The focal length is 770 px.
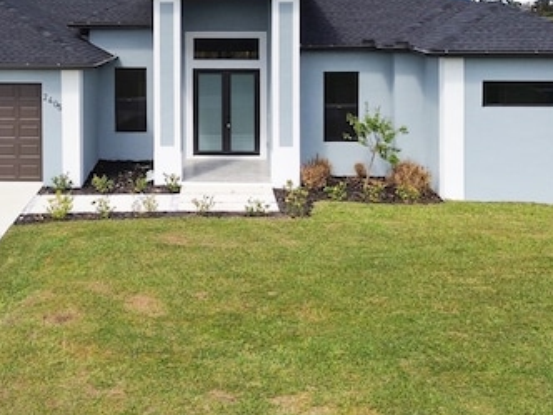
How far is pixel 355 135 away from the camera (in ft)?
59.4

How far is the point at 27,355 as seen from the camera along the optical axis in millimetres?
7619

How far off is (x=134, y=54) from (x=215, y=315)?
11.0 meters

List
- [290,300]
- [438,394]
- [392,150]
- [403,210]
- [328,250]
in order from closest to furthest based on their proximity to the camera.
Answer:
1. [438,394]
2. [290,300]
3. [328,250]
4. [403,210]
5. [392,150]

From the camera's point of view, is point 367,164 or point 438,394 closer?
point 438,394

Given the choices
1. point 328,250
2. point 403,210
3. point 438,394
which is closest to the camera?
point 438,394

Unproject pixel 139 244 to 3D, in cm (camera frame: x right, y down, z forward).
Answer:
(-210, 56, 1159)

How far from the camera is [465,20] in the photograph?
647 inches

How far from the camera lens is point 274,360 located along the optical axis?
7.67 m

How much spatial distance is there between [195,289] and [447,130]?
7.76 meters

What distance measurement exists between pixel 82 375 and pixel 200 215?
21.9 feet

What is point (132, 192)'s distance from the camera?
15.7m

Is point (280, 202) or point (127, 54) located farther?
point (127, 54)

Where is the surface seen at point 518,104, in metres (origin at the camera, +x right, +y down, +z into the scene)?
(4.71, -2.03, 15.49)

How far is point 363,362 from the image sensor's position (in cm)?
766

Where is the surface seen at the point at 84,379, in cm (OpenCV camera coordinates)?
(-181, 162, 716)

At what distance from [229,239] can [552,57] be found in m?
7.62

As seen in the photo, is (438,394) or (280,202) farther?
(280,202)

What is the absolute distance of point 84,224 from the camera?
1288cm

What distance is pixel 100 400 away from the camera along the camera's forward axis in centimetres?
676

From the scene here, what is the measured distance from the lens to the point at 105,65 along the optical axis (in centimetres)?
1800

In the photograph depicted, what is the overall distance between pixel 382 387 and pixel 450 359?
1.00 metres

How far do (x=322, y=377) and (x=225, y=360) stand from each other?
98 centimetres
